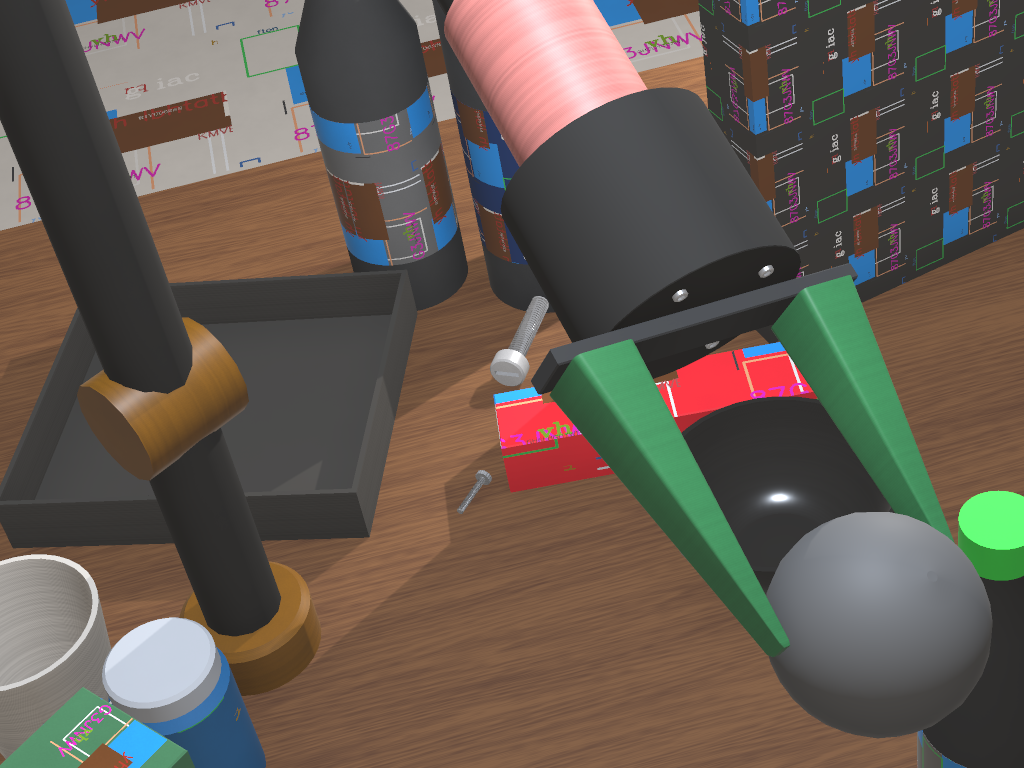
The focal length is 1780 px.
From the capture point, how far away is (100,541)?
1.056 m

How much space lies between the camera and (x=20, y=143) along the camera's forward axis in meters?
0.741

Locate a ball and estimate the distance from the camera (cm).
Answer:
[880, 624], 49.8 cm

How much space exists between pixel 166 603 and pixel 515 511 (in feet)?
0.675

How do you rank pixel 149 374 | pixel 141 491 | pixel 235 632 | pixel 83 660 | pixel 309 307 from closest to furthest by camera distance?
pixel 149 374 < pixel 83 660 < pixel 235 632 < pixel 141 491 < pixel 309 307

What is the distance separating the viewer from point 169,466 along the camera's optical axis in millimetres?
858

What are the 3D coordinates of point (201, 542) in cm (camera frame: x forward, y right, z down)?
(89.4, -15.6, 7.9)

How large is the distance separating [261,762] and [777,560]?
0.294 meters

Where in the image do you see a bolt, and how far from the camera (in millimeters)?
(481, 480), 1042 millimeters

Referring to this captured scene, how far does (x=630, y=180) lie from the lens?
547mm

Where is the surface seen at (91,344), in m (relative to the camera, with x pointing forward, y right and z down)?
(1.188, -0.280, -0.026)

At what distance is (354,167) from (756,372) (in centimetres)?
28.1

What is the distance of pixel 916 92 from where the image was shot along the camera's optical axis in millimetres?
1036

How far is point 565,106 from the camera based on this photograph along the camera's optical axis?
0.574 metres

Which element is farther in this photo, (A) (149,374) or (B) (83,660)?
(B) (83,660)

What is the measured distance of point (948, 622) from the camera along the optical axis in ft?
1.644

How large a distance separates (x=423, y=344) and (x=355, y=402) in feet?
0.218

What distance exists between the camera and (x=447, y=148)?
1317 millimetres

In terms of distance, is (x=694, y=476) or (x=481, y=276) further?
(x=481, y=276)
